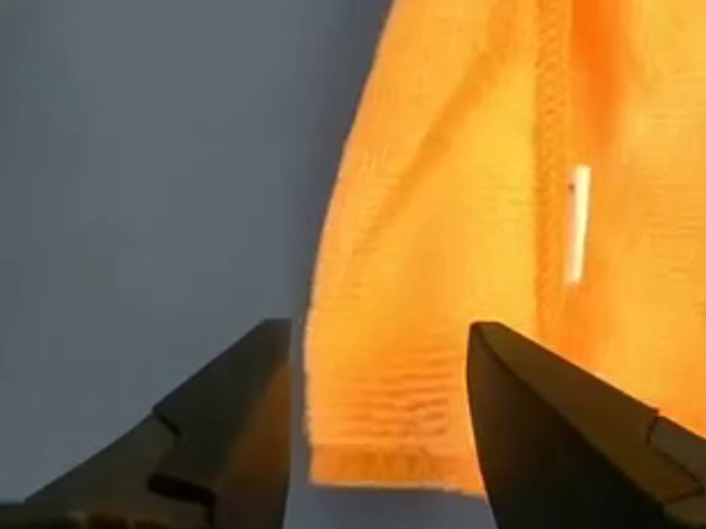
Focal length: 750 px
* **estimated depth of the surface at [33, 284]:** 15.1 centimeters
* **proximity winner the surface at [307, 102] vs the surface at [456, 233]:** the surface at [456, 233]
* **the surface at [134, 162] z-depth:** 16.0 centimeters
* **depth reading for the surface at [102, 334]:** 14.9 centimeters
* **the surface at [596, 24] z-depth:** 16.1 centimeters
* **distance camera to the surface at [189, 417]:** 7.4 centimeters
